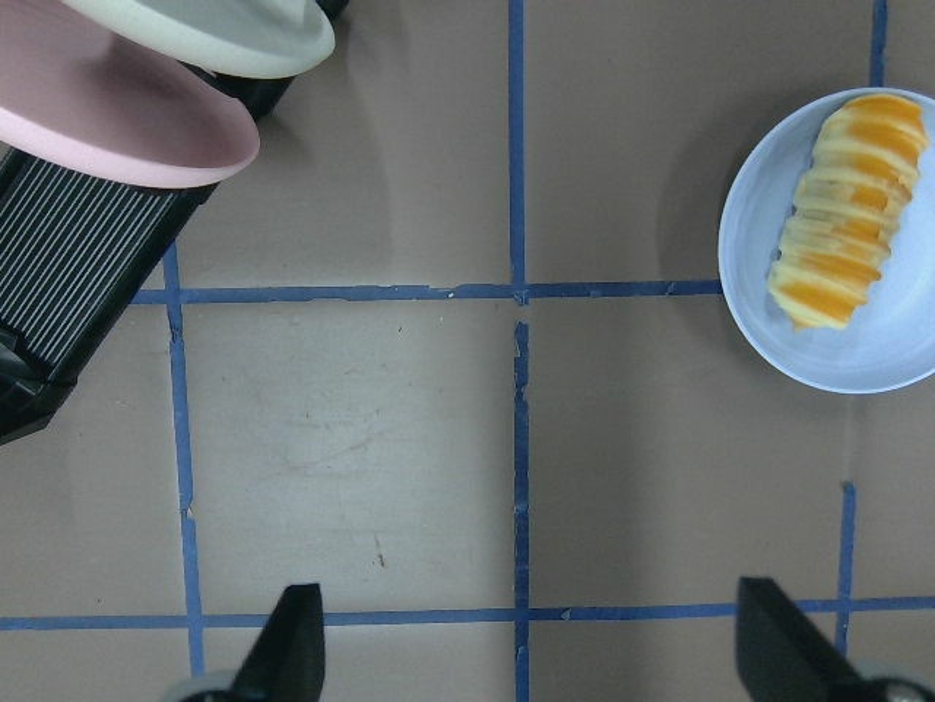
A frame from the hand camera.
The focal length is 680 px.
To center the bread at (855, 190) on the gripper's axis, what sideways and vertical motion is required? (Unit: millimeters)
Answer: right: 225 millimeters, up: 128 millimeters
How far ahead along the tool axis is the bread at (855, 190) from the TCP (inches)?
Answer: approx. 11.0 inches
